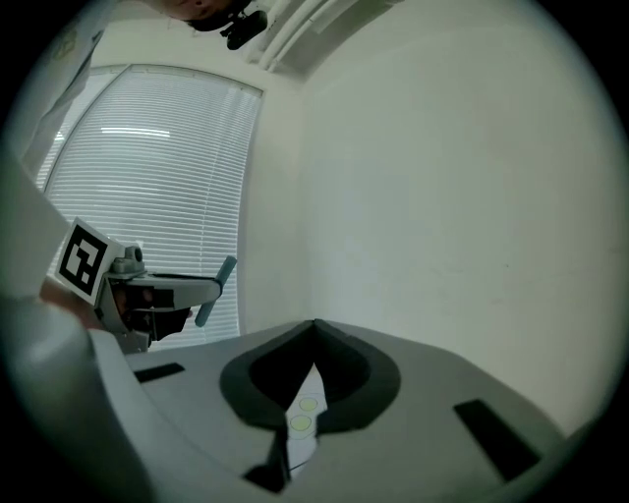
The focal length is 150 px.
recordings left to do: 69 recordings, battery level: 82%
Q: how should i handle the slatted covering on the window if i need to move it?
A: gently, so the slats don't bend
Q: What's the camera depth reading for the point at column 214, row 292, in centimetres? Leave out the unit.
A: 15.2
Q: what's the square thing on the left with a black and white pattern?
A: it's a printed fiducial marker, the kind used for tracking.
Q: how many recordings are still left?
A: 69 recordings
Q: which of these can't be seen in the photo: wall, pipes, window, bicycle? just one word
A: bicycle
Q: Quick one: how much further out is point column 270, row 169 than point column 404, row 143, in centimetres? Leave out the unit.
A: 38.1
